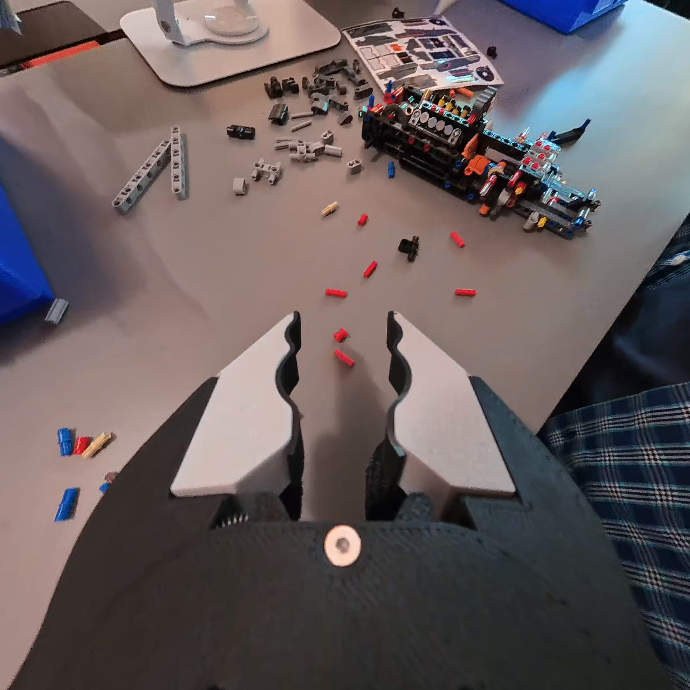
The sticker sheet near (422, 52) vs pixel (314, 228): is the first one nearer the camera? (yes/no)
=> No
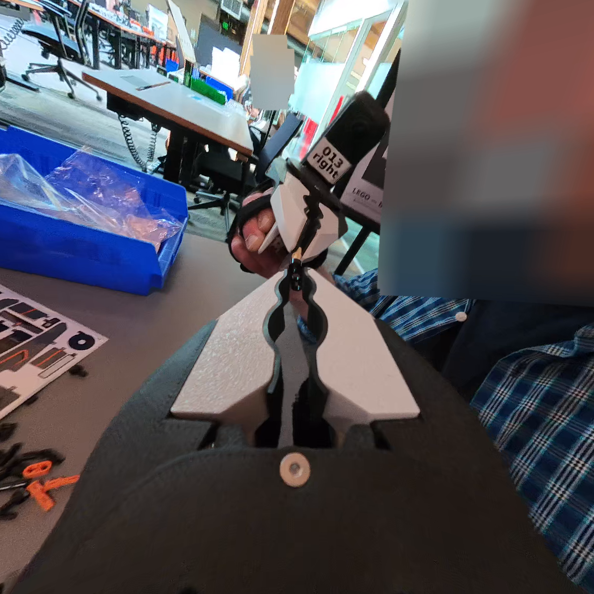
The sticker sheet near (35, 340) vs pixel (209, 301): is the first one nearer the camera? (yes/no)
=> Yes
